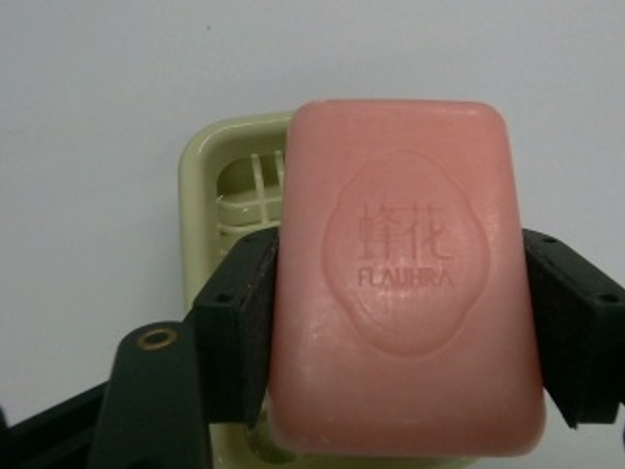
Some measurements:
estimated 3D distance, the pale green soap dish located at x=229, y=184 to pixel x=413, y=294 (inches) = 3.9
range to pixel x=67, y=264 (inches) = 6.5
the pink soap bar located at x=405, y=284 distance from lens (inches) = 3.1
distance pixel x=428, y=378 to the pink soap bar located at x=405, y=284 (inches) = 0.7
pixel x=24, y=290 to pixel x=67, y=264 straight line (inches) = 0.6
farthest of the pale green soap dish located at x=229, y=184 and pixel x=514, y=290 = pale green soap dish located at x=229, y=184
lens-to-pixel x=24, y=290 distance (inches) = 6.3
pixel x=428, y=378 depth from viewpoint (inches) = 2.9
